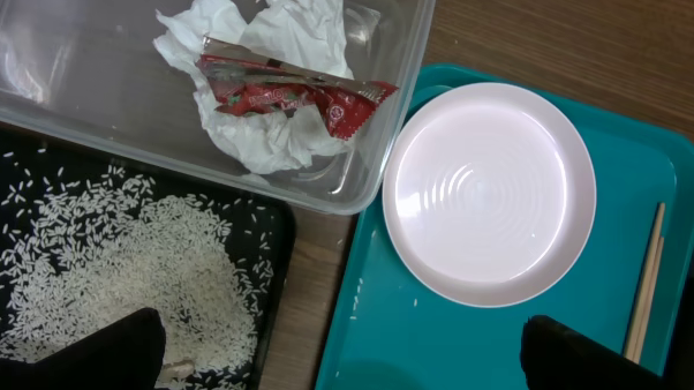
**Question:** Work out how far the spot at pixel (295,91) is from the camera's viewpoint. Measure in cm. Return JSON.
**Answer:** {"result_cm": 24.5}

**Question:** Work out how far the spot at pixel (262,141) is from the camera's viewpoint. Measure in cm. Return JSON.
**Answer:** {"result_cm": 29.0}

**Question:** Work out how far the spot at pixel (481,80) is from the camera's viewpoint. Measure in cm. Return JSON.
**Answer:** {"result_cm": 32.3}

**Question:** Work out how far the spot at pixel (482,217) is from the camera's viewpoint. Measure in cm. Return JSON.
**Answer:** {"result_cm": 32.9}

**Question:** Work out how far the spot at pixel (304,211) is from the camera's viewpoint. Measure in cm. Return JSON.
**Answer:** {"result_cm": 31.7}

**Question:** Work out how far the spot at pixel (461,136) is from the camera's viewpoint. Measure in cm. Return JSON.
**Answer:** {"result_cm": 32.6}

